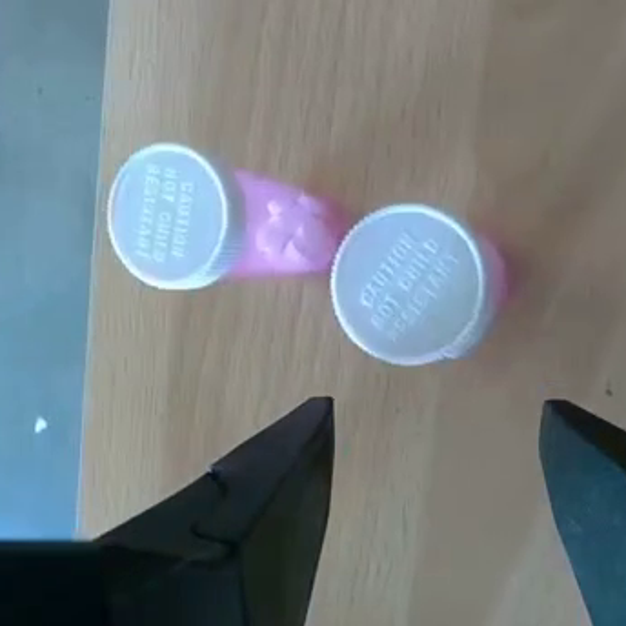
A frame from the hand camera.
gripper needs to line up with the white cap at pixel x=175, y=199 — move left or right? Left
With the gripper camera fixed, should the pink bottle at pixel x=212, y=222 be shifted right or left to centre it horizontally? Right
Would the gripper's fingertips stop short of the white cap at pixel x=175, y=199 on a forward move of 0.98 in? No
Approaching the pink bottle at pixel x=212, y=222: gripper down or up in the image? Up
